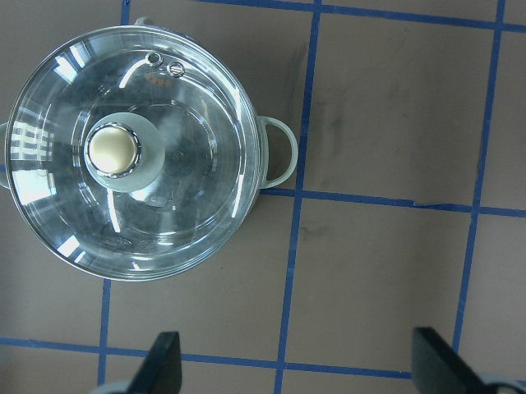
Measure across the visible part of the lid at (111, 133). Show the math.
Real size ~ 24.0 cm
Opposite edges: (39, 64), (225, 242)
Size in the image = sqrt((225 - 39)**2 + (242 - 64)**2) = 257 px
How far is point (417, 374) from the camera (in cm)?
14.0
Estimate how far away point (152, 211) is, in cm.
41.1
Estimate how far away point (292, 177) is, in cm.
50.1
